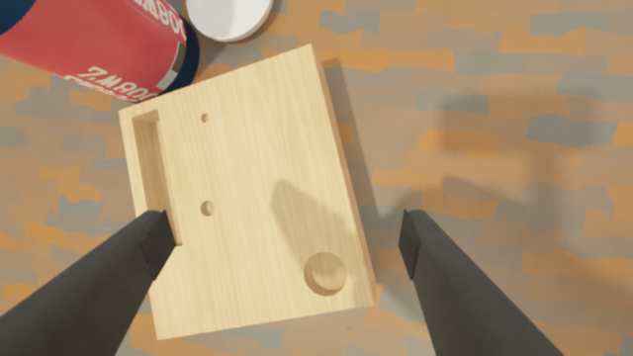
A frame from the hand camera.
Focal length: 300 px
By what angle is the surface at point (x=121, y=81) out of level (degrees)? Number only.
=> 90
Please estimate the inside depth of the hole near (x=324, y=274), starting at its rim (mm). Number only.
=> 7
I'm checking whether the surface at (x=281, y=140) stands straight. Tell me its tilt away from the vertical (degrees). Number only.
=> 90
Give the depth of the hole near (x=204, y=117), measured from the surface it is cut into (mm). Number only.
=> 3
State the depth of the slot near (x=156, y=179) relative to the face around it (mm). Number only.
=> 15
